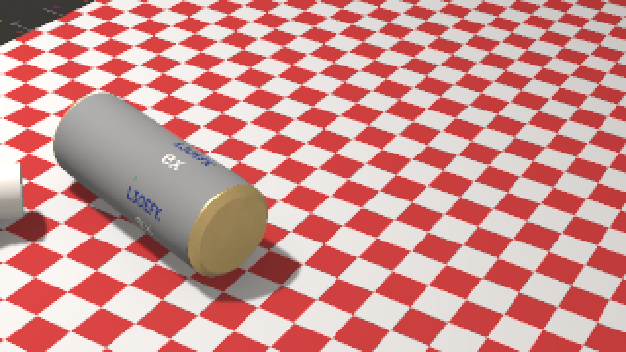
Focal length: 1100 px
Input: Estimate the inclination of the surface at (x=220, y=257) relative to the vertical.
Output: 0°
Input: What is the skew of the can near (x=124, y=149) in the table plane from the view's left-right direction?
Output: 47°
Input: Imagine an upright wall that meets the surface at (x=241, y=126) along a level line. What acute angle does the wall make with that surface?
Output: 90°
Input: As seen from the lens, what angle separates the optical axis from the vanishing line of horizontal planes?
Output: 33°
